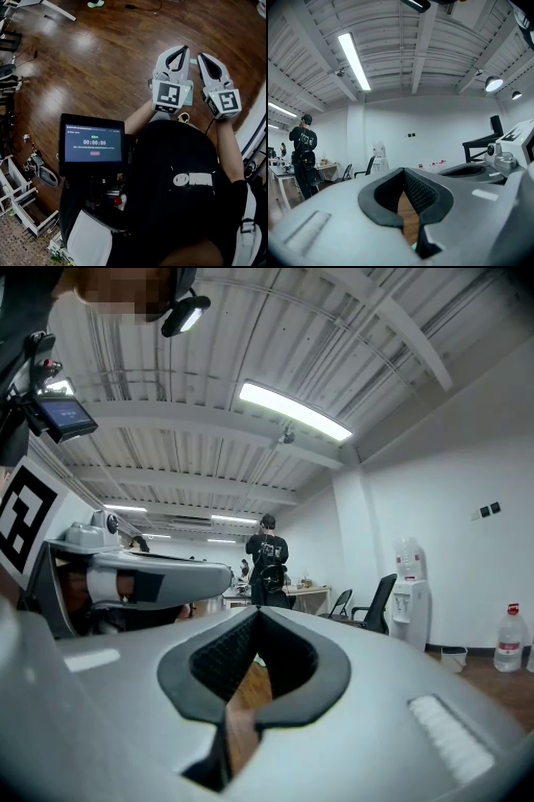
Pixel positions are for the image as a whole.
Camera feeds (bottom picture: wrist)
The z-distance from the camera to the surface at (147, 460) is 248.2 centimeters.
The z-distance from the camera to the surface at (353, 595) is 196.3 centimeters.
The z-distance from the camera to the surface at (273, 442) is 185.5 centimeters.
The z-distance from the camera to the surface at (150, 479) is 271.2 centimeters.
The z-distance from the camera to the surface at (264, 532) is 177.3 centimeters.
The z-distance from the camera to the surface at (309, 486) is 330.0 centimeters.
